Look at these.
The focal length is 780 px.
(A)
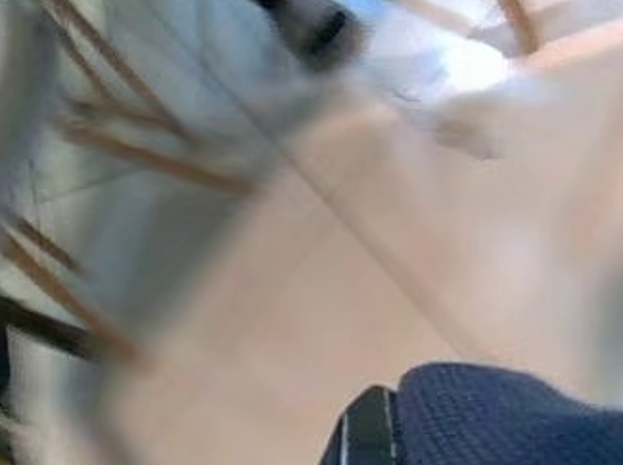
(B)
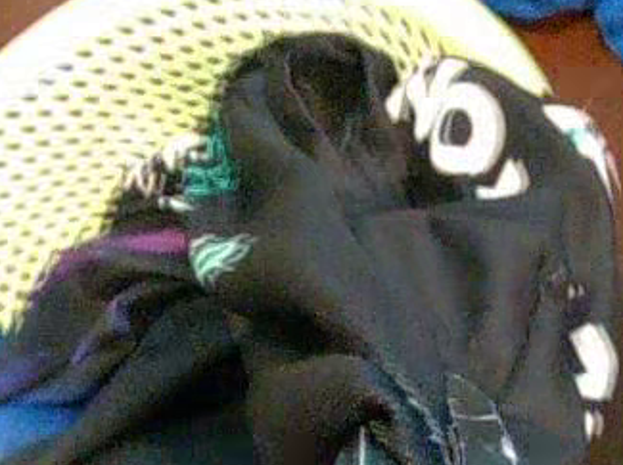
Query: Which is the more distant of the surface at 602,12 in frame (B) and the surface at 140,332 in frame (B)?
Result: The surface at 602,12 in frame (B), I'd say.
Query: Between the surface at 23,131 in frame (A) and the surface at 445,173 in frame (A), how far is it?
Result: They're about 56.3 cm apart.
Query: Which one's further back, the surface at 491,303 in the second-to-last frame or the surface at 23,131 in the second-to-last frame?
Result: The surface at 23,131 in the second-to-last frame is deeper.
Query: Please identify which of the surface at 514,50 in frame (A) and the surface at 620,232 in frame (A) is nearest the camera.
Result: The surface at 620,232 in frame (A), I think.
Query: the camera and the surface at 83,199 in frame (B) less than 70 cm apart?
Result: Yes
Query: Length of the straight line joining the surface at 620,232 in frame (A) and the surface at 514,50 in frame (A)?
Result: My estimate is 33.5 cm.
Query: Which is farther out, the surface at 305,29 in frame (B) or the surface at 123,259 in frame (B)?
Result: The surface at 305,29 in frame (B) sits farther back.
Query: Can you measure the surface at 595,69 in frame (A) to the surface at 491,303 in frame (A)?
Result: roughly 32.2 cm
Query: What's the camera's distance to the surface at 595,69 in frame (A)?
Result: About 97.5 cm.
